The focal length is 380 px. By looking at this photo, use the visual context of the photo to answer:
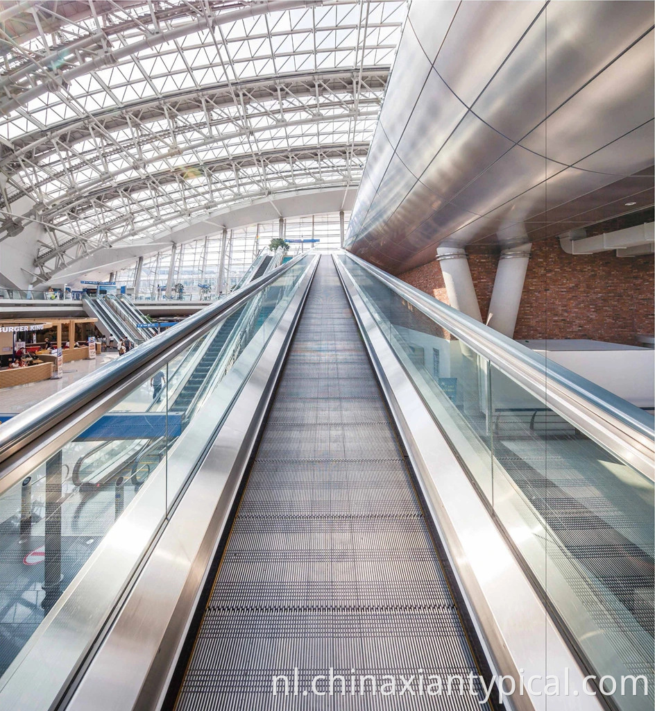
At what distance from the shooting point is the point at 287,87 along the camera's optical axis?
2220cm

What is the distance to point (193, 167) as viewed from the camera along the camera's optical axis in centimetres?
2923

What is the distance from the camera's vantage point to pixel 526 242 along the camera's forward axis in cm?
905

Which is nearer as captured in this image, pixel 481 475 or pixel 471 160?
pixel 481 475

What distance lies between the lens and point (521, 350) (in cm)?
143

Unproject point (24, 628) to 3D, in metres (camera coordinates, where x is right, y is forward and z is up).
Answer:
(-0.80, 0.99, -0.72)

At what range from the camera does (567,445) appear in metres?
1.23

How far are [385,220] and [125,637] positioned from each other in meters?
11.5

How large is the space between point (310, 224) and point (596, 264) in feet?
113

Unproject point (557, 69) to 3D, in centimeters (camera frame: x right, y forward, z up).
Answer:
(203, 332, 253)

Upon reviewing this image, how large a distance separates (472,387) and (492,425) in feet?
0.93

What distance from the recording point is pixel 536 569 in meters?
1.33

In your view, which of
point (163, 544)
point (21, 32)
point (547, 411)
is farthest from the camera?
point (21, 32)

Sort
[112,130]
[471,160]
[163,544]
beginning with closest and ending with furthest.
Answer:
[163,544] < [471,160] < [112,130]

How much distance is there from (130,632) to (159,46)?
2383 cm

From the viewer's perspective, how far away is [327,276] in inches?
585

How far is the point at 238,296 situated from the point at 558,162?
431cm

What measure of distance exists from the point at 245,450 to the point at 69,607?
53.6 inches

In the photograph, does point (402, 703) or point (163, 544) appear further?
point (163, 544)

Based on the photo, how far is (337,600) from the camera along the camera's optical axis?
1568 millimetres

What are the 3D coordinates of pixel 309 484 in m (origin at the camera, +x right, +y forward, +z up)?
(-0.11, 2.29, -0.79)

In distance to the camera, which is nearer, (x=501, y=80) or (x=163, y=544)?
(x=163, y=544)

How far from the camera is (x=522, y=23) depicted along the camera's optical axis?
130 inches
